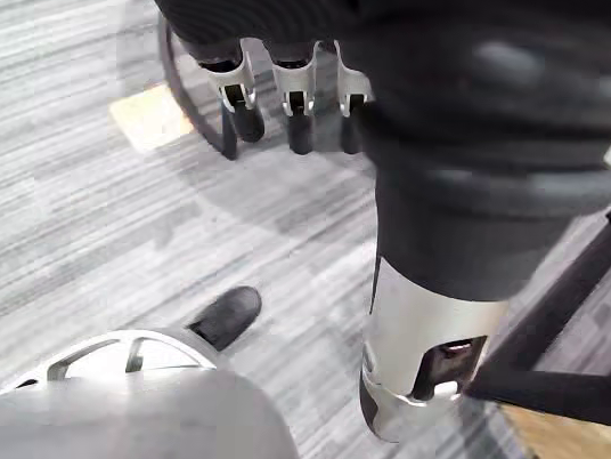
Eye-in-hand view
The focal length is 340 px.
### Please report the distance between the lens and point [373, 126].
~2.7 inches

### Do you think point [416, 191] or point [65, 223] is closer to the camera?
Point [416, 191]

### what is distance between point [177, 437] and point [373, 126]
~6.6 inches

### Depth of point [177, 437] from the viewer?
~6.5 inches

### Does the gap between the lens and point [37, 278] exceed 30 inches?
No

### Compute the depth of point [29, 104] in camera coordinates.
~24.5 inches

